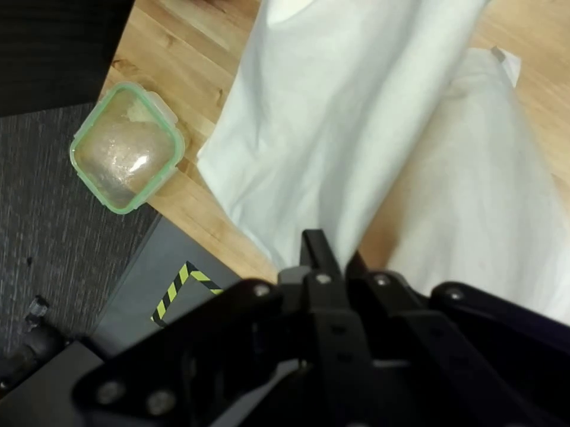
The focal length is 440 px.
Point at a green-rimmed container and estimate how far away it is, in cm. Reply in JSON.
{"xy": [127, 146], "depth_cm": 72.7}
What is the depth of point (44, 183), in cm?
230.1
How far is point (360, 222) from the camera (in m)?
0.150
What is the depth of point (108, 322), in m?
2.475
